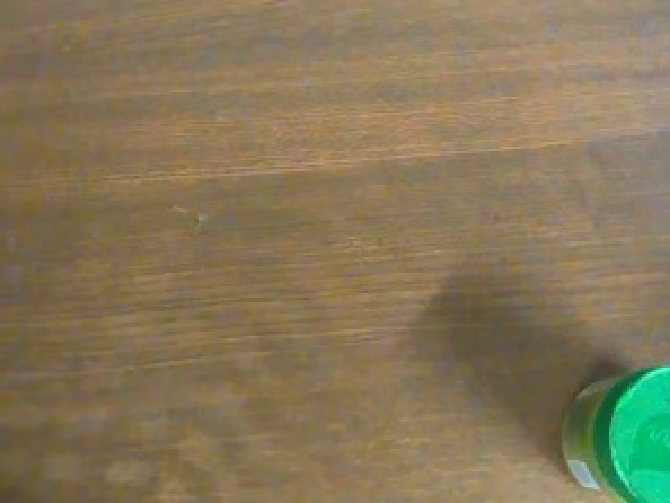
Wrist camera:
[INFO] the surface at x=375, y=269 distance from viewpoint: 42.1 cm
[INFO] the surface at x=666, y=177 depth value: 42.3 cm
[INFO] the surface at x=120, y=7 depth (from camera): 47.5 cm
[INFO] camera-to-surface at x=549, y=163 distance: 43.0 cm
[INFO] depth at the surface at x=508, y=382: 39.9 cm
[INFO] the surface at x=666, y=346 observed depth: 39.9 cm
